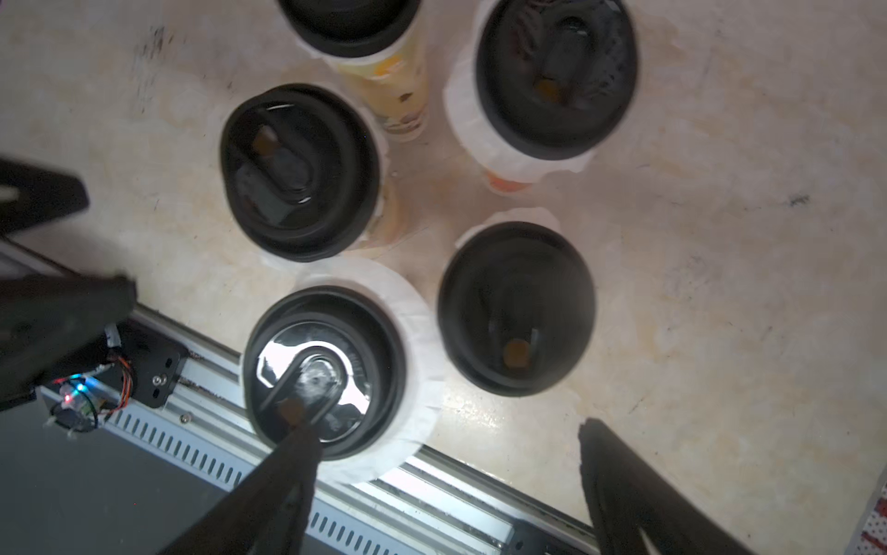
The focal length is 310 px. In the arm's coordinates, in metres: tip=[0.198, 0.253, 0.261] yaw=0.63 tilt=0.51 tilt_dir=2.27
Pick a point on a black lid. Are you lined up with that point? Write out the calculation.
Black lid: pixel (515, 301)
Going straight down, the gripper lands at: (457, 333)
Offset right in the picture ≈ 0.033 m
Offset up in the picture ≈ 0.040 m
Picture right, in the arm's axes = (cos(yaw), sin(yaw)) = (cos(0.63), sin(0.63)) = (0.808, 0.589)
Picture up, in the arm's axes = (-sin(yaw), cos(yaw)) = (-0.589, 0.808)
Move = offset right × picture right + offset up × picture up = 0.033 × (0.808, 0.589) + 0.040 × (-0.589, 0.808) = (0.003, 0.052) m
New position = tip + move = (0.198, 0.253) + (0.003, 0.052) = (0.201, 0.305) m
Distance to move = √(0.003² + 0.052²) = 0.052 m
Lined up (within 0.02 m)? 0.052 ≥ 0.02, so no
